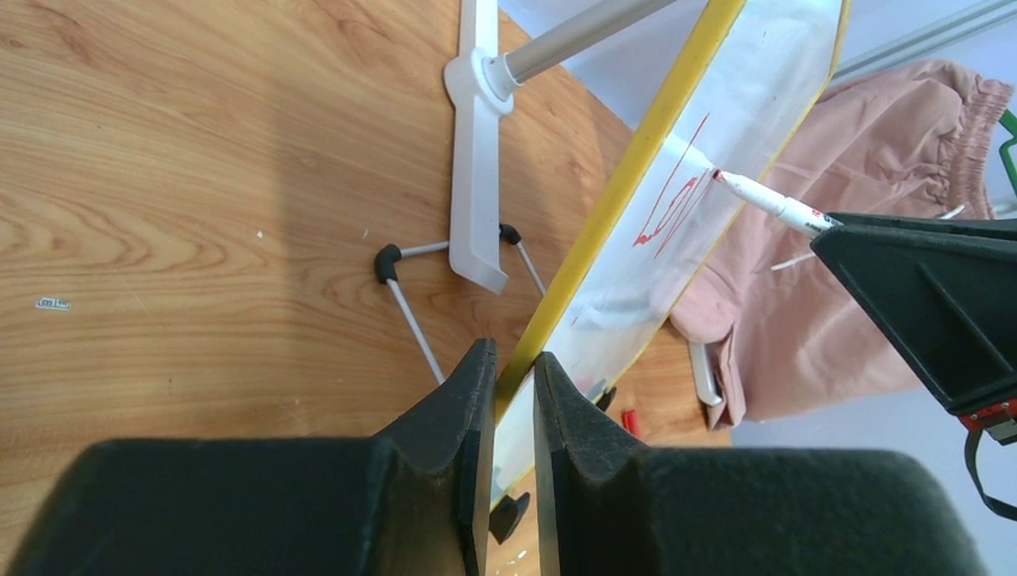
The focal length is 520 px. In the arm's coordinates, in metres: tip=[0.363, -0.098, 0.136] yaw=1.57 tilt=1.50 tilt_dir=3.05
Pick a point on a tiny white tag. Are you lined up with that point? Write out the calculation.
Tiny white tag: at (47, 303)
Going straight down, the gripper lands at: (515, 358)
Error right in the image ≈ -0.089 m
Error up in the image ≈ 0.018 m
Image right, in the arm's axes = (cos(yaw), sin(yaw)) = (cos(1.57), sin(1.57)) = (0.001, 1.000)
Image up, in the arm's axes = (-sin(yaw), cos(yaw)) = (-1.000, 0.001)
Move = error right × image right + error up × image up = -0.089 × (0.001, 1.000) + 0.018 × (-1.000, 0.001) = (-0.018, -0.089) m
Target = tip + move = (0.363, -0.098) + (-0.018, -0.089) = (0.345, -0.187) m
Distance to move = √((-0.018)² + (-0.089)²) = 0.091 m
Lined up (within 0.02 m)? 0.091 ≥ 0.02, so no
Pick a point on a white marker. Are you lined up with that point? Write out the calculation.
White marker: at (793, 213)
Going straight down, the gripper lands at: (515, 358)
Error right in the image ≈ 0.078 m
Error up in the image ≈ 0.072 m
Image right, in the arm's axes = (cos(yaw), sin(yaw)) = (cos(1.57), sin(1.57)) = (0.001, 1.000)
Image up, in the arm's axes = (-sin(yaw), cos(yaw)) = (-1.000, 0.001)
Move = error right × image right + error up × image up = 0.078 × (0.001, 1.000) + 0.072 × (-1.000, 0.001) = (-0.072, 0.078) m
Target = tip + move = (0.363, -0.098) + (-0.072, 0.078) = (0.291, -0.020) m
Distance to move = √((-0.072)² + 0.078²) = 0.106 m
Lined up (within 0.02 m)? 0.106 ≥ 0.02, so no
